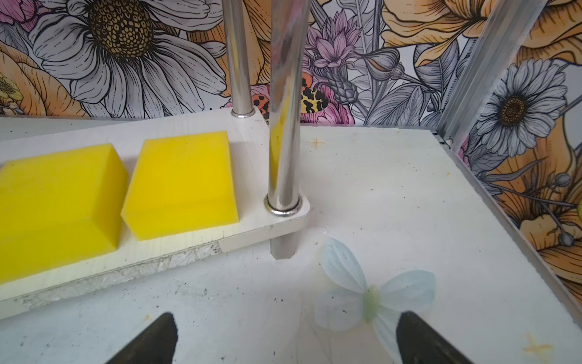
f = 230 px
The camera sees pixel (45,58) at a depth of 39.3 centimeters.
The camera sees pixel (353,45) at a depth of 37.3 centimeters.
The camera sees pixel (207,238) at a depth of 15.7 centimeters.
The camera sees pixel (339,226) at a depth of 25.1 centimeters.
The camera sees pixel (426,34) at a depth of 36.4 centimeters.
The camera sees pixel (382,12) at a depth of 34.6 centimeters.
